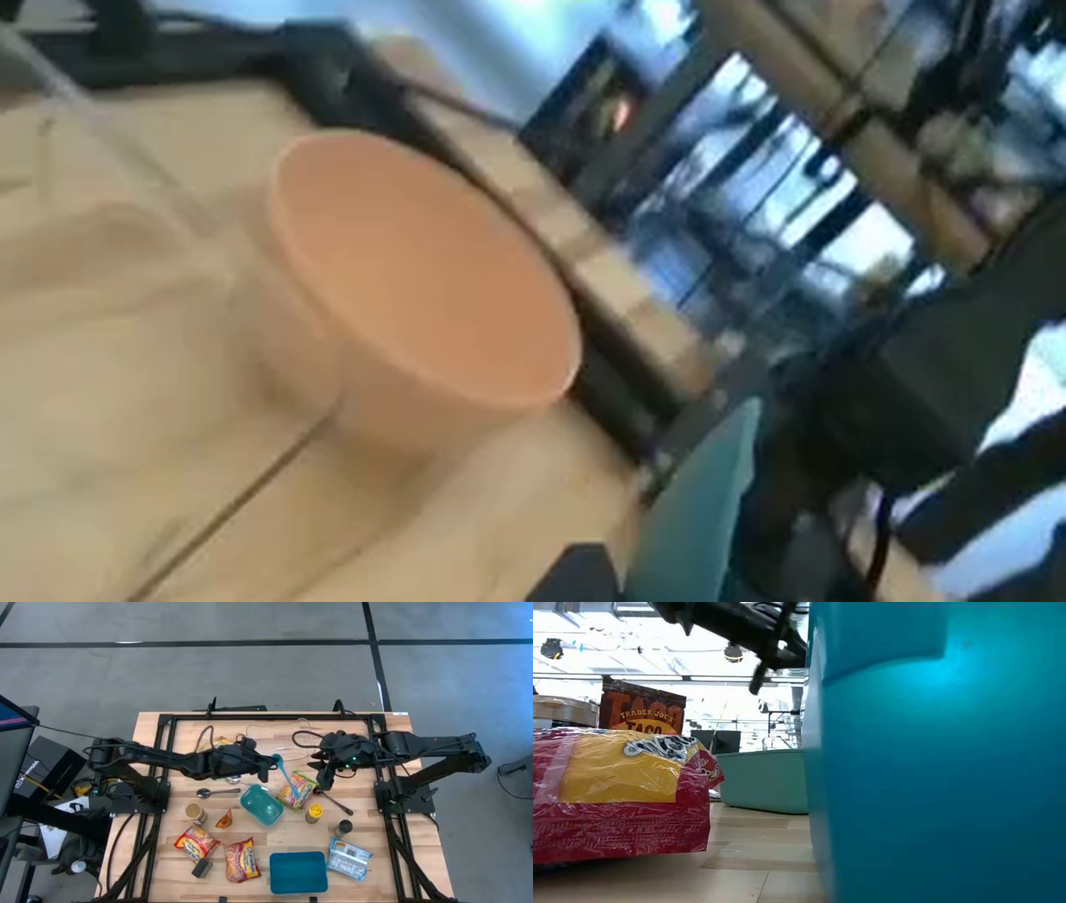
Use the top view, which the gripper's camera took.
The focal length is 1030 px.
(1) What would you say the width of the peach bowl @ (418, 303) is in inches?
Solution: around 5.5 in
